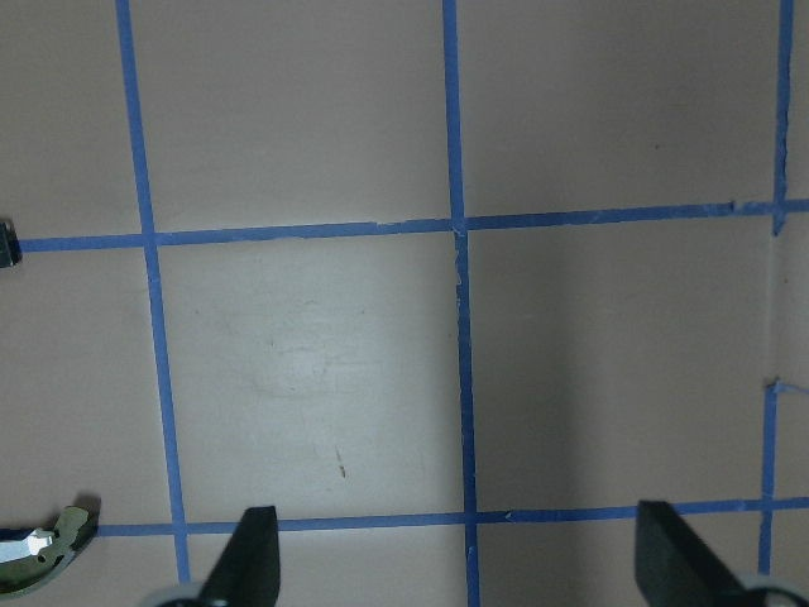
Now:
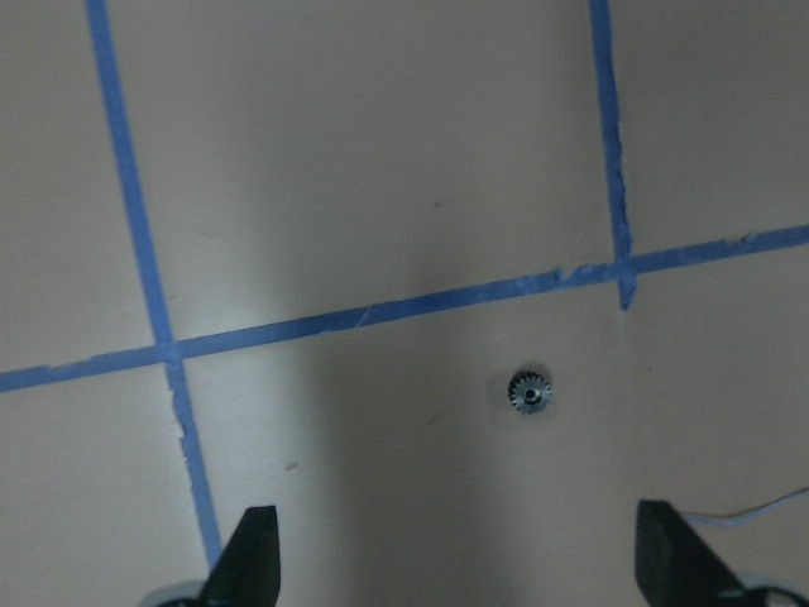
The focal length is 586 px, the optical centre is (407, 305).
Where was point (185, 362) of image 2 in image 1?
[469, 232]
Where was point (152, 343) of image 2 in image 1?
[449, 216]
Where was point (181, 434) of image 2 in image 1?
[458, 282]
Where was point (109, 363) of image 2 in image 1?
[418, 226]
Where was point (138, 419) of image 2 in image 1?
[429, 268]
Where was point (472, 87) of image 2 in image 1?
[695, 70]
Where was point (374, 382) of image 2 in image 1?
[594, 264]
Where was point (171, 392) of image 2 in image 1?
[457, 252]
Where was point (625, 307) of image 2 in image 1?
[775, 234]
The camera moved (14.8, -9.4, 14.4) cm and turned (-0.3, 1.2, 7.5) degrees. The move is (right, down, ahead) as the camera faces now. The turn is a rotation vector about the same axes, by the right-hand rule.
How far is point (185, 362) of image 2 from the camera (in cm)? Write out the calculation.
Same point in image 1: (469, 232)
Lens distortion: small
With the camera's turn undone = (469, 232) rotated by (0.3, -1.2, -7.5) degrees = (446, 222)
Shift in x = 446 - 185 = 261 px
Pixels from centre = 446 - 407 = 39 px
Depth = (focal length × move right - pixels from centre × move ahead) / shift = (586 × 14.8 - 39 × 14.4) / 261 = (8672.8 - 561.6) / 261 = 8111.2 / 261 = 31.1 cm
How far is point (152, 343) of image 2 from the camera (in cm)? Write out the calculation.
Same point in image 1: (449, 216)
Lens distortion: small
With the camera's turn undone = (449, 216) rotated by (0.3, -1.2, -7.5) degrees = (425, 209)
Shift in x = 425 - 152 = 273 px
Pixels from centre = 425 - 407 = 18 px
Depth = (focal length × move right - pixels from centre × move ahead) / shift = (586 × 14.8 - 18 × 14.4) / 273 = (8672.8 - 259.2) / 273 = 8413.6 / 273 = 30.8 cm
